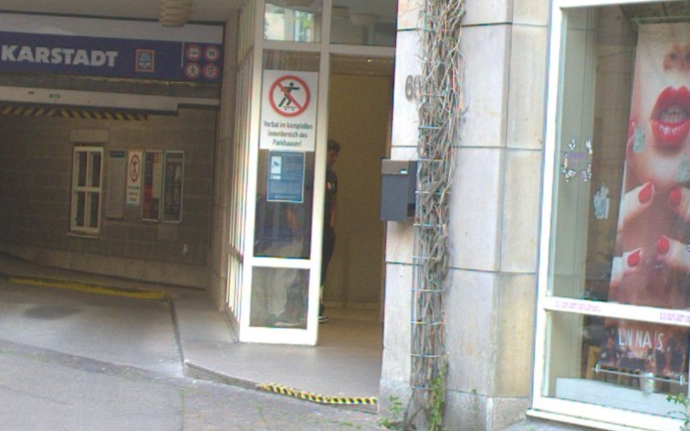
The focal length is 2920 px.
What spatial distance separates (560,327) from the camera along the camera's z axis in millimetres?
17640

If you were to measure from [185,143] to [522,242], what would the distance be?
62.4ft

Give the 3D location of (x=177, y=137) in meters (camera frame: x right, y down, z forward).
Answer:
(-2.10, -0.96, 36.52)

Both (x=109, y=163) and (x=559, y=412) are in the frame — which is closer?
(x=559, y=412)

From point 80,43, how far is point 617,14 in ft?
49.4

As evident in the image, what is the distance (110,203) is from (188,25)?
25.6 feet

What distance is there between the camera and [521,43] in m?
17.7

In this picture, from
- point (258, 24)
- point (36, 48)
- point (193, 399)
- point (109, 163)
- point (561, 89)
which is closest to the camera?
point (561, 89)

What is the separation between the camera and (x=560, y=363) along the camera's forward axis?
57.8ft

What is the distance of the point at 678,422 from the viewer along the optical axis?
53.7ft

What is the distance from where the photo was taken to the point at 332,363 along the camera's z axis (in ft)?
72.6

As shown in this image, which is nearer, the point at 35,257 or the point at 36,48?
the point at 36,48

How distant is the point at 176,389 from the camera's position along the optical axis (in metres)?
20.8

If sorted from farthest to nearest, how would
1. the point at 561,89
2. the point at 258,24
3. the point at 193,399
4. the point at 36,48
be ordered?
the point at 36,48 → the point at 258,24 → the point at 193,399 → the point at 561,89

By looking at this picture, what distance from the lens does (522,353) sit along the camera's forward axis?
17.6 meters

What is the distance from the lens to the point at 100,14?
31947 millimetres

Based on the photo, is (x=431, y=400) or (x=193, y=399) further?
(x=193, y=399)

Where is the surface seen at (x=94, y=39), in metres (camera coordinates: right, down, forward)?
(-2.74, -1.92, 32.00)

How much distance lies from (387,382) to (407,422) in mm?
2553

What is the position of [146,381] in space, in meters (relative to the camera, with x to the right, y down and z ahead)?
(-1.47, 1.21, 21.59)

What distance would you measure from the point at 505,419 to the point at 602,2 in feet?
8.40

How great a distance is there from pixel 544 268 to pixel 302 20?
23.8 ft

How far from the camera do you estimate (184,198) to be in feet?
119
